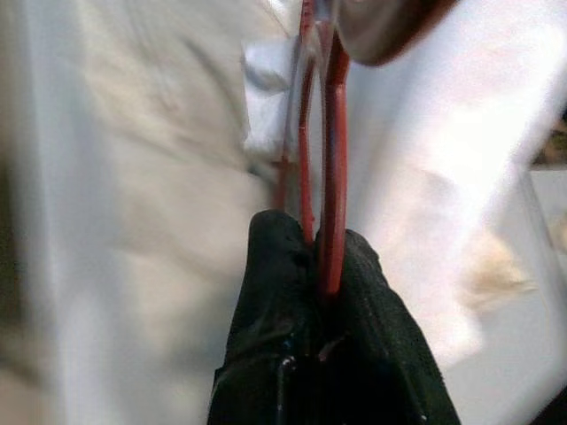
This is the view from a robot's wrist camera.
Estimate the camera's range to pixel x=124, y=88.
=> 0.232m.
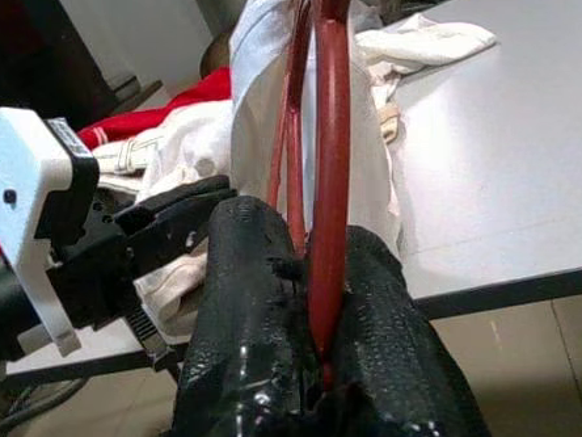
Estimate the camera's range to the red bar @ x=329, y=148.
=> 0.068m.
